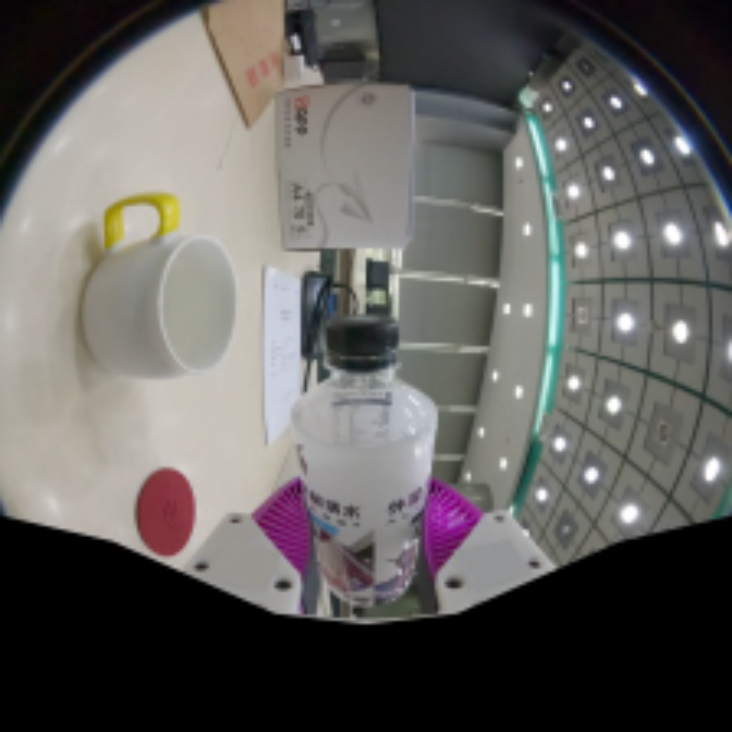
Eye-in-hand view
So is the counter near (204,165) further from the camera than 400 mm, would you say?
no
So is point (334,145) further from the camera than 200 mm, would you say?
yes
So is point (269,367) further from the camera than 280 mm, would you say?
yes
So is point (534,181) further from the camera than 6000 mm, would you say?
no
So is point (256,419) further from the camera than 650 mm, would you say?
no
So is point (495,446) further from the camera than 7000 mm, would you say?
no
